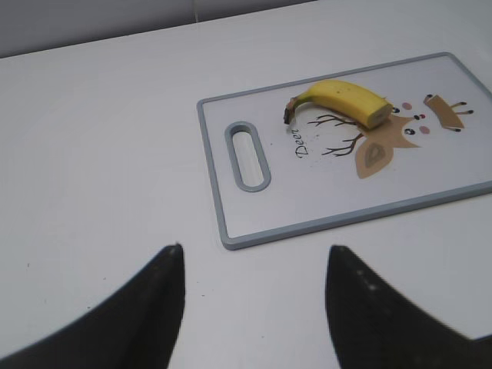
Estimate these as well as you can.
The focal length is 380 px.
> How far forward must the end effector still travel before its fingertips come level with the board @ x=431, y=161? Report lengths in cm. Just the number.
29.4
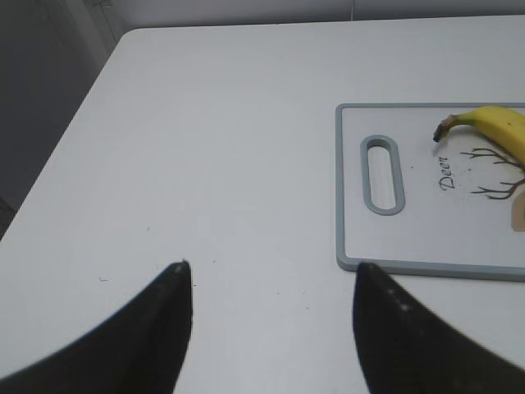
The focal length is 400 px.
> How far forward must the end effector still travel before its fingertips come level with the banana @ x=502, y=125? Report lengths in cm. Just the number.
31.7
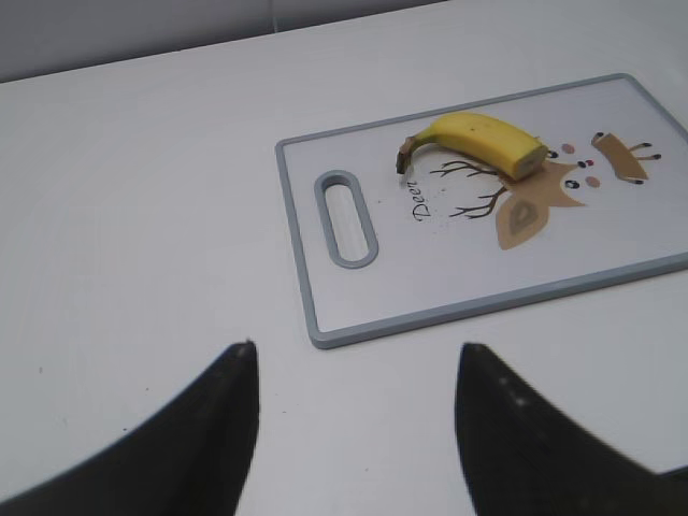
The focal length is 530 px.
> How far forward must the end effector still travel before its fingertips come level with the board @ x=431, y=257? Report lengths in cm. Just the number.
27.9
